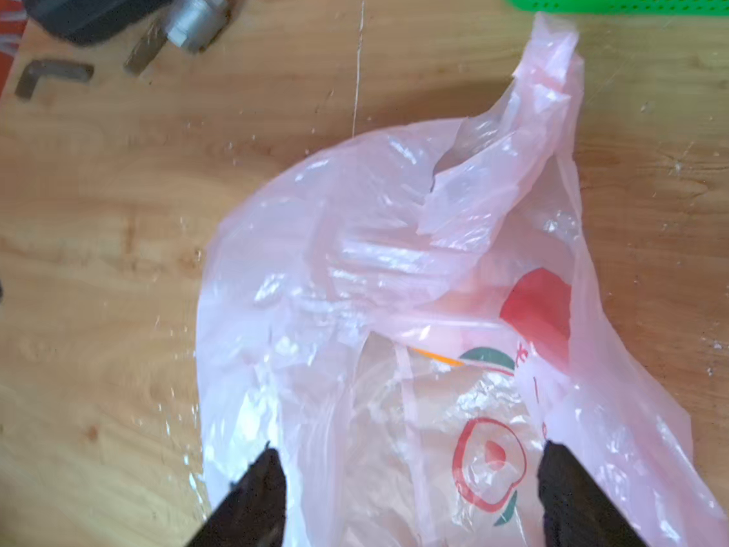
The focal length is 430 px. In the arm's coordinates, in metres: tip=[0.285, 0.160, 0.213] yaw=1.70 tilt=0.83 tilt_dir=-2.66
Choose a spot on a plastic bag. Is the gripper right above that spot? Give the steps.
Plastic bag: pixel (487, 357)
Going straight down, the gripper lands at: (528, 411)
Error right in the image ≈ -0.015 m
Error up in the image ≈ 0.028 m
Image right, in the arm's axes = (cos(yaw), sin(yaw)) = (cos(1.70), sin(1.70)) = (-0.129, 0.992)
Image up, in the arm's axes = (-sin(yaw), cos(yaw)) = (-0.992, -0.129)
Move = error right × image right + error up × image up = -0.015 × (-0.129, 0.992) + 0.028 × (-0.992, -0.129) = (-0.026, -0.018) m
Target = tip + move = (0.285, 0.160) + (-0.026, -0.018) = (0.259, 0.142) m
Length of the move = √((-0.026)² + (-0.018)²) = 0.032 m
Lined up (within 0.02 m)? 0.032 ≥ 0.02, so no
